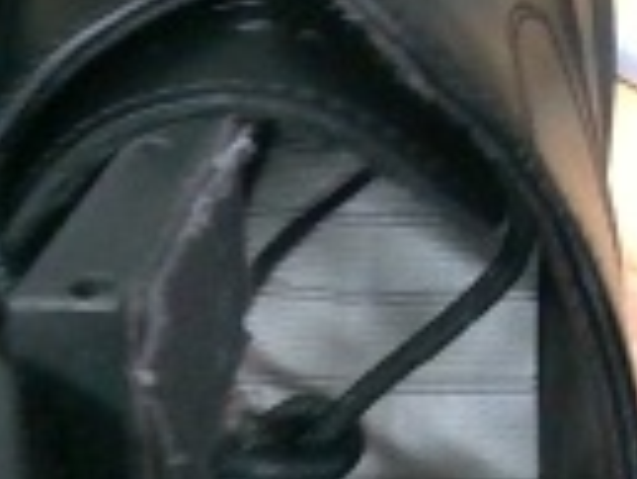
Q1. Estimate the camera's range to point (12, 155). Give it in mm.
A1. I'd estimate 94 mm.

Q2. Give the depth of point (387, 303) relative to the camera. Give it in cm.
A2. I'd say 20.5 cm.

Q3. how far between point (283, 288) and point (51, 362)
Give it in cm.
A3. About 13.6 cm, straight-line.

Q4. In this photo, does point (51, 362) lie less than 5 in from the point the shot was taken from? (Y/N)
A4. Y

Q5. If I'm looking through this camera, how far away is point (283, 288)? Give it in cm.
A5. It's 20.8 cm away.

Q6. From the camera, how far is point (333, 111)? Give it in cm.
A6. About 8.9 cm from the camera.

